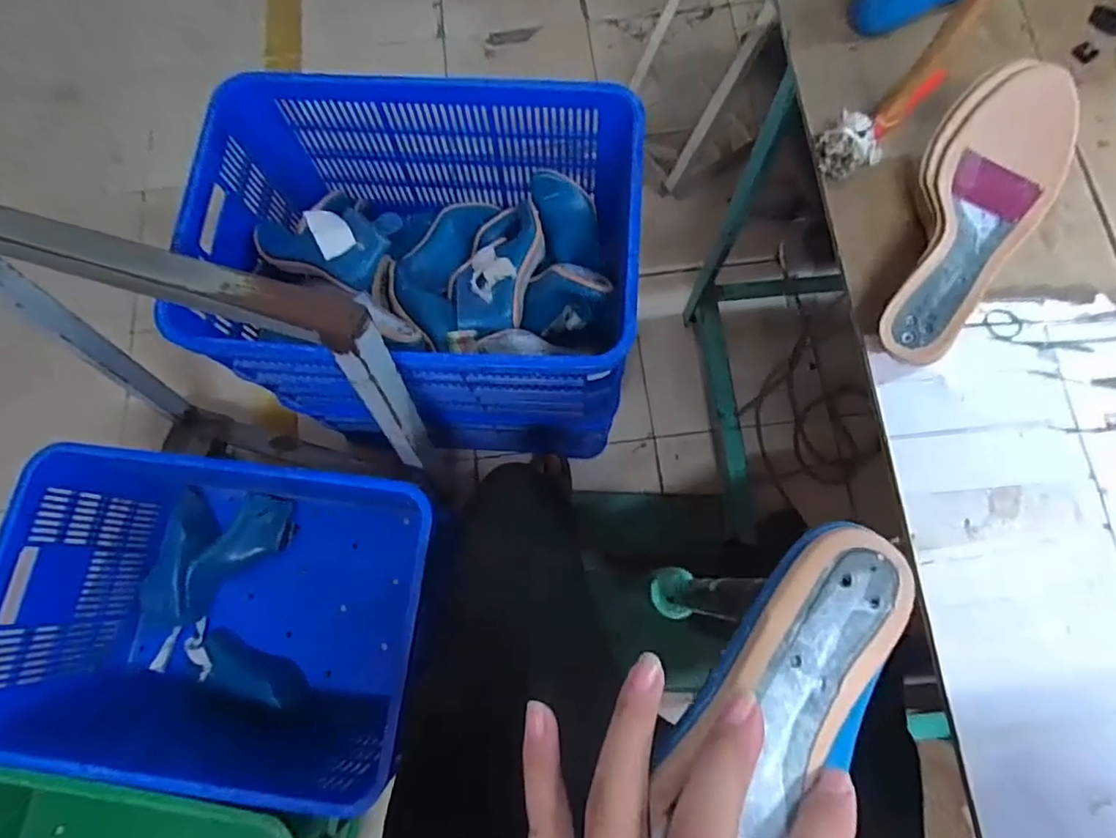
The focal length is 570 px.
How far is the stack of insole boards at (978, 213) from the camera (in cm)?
45.9
